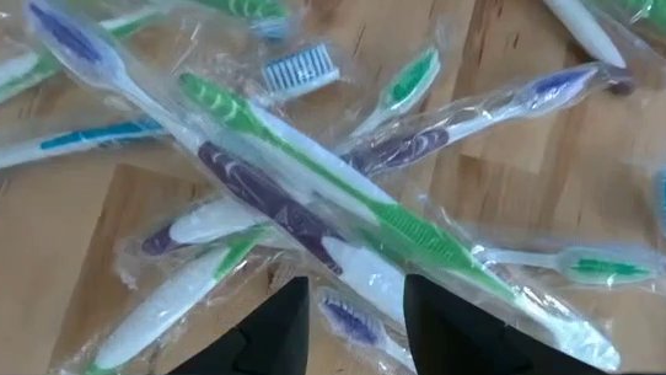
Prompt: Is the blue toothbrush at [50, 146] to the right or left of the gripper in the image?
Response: left

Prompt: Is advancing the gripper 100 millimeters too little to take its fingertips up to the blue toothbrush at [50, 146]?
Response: no

